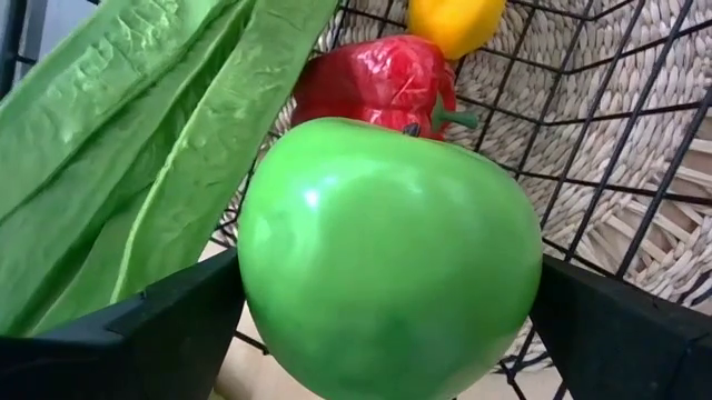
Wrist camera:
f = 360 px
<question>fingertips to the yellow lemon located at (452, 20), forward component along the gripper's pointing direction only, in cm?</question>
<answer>9.0 centimetres</answer>
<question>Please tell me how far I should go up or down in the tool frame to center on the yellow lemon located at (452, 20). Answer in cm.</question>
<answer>7.8 centimetres up</answer>
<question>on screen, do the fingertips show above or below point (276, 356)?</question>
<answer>above</answer>
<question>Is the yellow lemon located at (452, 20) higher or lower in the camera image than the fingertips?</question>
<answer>higher</answer>
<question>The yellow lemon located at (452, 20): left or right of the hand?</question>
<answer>right</answer>
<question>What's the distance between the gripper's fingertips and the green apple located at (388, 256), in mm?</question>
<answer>36 millimetres</answer>
